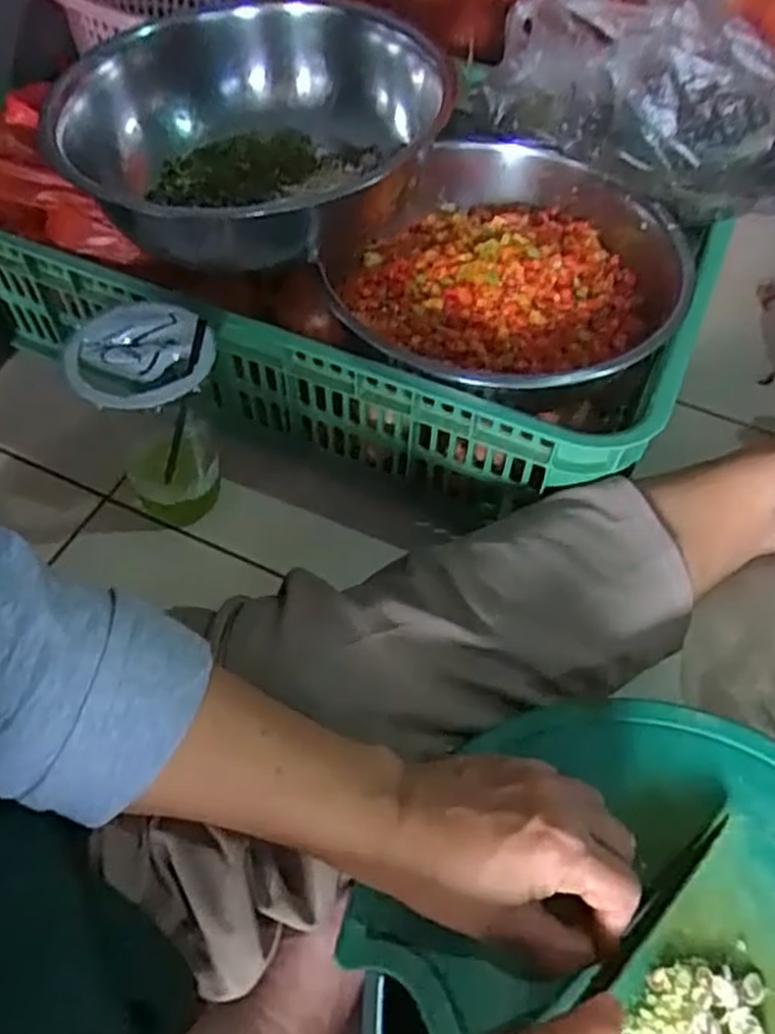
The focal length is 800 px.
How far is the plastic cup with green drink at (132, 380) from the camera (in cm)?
53.4
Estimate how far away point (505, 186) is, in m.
0.51
